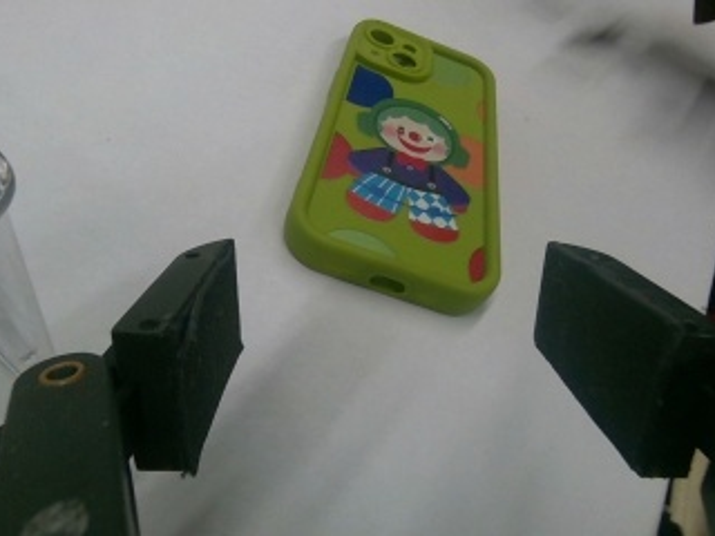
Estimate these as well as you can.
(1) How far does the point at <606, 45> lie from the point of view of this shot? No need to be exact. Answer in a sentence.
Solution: The picture puts the point at <606, 45> at a depth of 14 inches.
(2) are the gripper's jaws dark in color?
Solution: yes, they are
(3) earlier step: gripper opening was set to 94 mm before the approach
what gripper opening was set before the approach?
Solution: the gripper opening was set to 94 mm.
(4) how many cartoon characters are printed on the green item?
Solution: just one
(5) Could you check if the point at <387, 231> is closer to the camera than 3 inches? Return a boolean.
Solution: false
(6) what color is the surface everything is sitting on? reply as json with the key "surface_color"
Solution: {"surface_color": "white"}
